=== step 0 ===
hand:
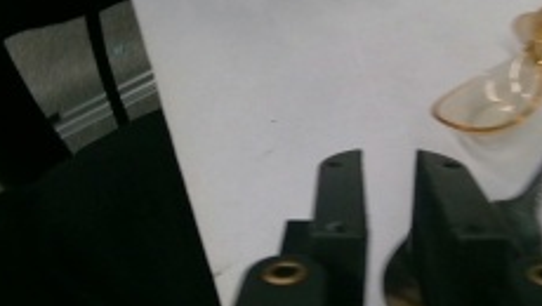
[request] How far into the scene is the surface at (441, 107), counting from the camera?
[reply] 169 mm
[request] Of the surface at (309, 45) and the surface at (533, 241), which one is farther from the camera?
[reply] the surface at (309, 45)
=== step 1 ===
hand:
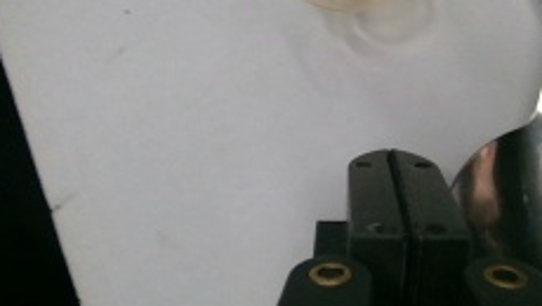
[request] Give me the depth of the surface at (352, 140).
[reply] 121 mm
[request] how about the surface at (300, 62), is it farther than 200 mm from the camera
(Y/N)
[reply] N
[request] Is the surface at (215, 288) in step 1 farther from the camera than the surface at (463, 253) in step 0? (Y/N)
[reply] Y
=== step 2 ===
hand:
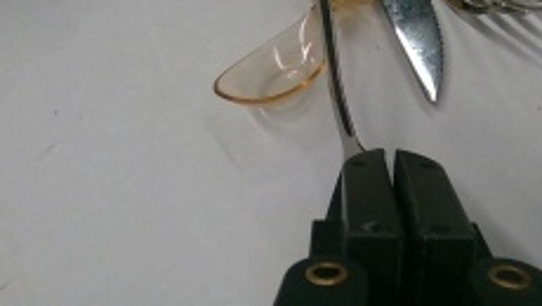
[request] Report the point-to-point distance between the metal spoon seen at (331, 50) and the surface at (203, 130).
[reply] 45 mm
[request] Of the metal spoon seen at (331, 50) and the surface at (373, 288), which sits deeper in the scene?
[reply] the metal spoon seen at (331, 50)
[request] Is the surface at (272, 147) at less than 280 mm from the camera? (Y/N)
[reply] Y
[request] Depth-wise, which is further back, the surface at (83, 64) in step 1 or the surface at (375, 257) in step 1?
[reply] the surface at (83, 64) in step 1
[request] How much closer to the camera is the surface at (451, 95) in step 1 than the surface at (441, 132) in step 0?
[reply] 45 mm
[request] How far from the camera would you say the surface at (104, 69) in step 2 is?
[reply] 182 mm
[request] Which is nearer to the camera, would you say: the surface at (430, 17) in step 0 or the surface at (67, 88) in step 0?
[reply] the surface at (430, 17) in step 0
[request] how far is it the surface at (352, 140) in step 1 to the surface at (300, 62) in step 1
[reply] 27 mm
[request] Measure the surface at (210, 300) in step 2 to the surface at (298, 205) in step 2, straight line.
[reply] 32 mm
